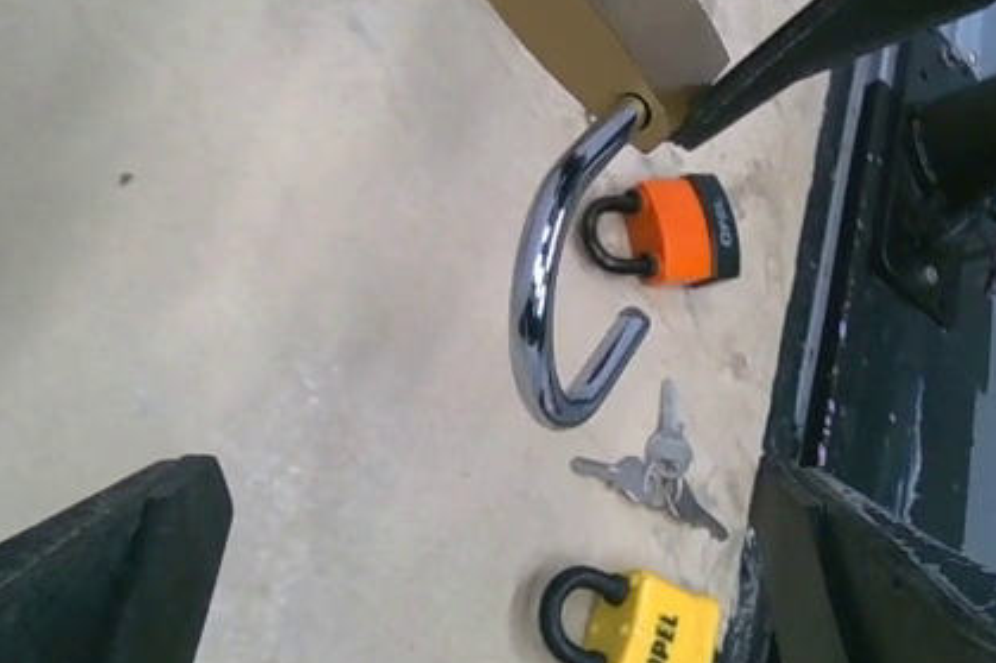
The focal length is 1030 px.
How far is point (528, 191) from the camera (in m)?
0.388
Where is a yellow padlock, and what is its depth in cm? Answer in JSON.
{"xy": [643, 659], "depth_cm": 33.5}
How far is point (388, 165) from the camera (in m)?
0.348
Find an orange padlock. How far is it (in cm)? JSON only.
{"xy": [678, 217], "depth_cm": 41.0}
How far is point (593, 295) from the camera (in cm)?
39.8
